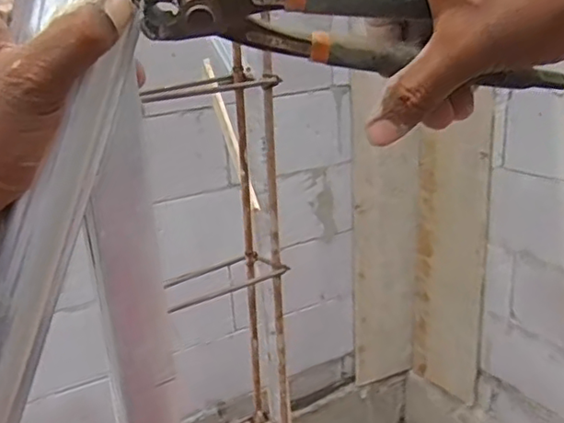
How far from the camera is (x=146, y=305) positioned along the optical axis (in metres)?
0.34

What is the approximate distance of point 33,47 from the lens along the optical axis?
248 millimetres

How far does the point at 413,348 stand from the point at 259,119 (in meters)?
1.06

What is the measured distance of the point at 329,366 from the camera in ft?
5.74

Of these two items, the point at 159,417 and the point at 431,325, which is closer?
the point at 159,417

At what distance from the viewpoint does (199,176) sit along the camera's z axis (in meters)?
1.36

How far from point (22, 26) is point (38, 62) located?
0.142 ft

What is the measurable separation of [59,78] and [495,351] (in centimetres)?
154.9

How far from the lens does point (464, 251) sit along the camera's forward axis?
1.61m

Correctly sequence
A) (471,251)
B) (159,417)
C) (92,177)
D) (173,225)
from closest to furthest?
(92,177)
(159,417)
(173,225)
(471,251)

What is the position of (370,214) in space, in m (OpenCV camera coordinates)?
(0.237, 0.009, 1.636)

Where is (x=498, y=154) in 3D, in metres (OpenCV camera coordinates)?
(0.510, -0.135, 1.451)

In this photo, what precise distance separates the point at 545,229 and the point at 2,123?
136.1 centimetres

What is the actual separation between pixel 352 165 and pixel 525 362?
25.74 inches

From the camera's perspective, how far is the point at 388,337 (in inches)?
70.51

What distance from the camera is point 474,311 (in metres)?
1.62

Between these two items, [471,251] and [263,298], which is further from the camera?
[471,251]

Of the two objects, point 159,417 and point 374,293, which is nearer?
point 159,417

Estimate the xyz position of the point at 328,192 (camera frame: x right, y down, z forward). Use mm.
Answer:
(122, -49, 1585)

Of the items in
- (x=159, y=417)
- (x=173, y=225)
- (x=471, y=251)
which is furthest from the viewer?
(x=471, y=251)

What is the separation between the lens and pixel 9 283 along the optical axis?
287 mm

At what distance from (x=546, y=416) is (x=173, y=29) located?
1557 mm

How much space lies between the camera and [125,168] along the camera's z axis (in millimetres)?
318
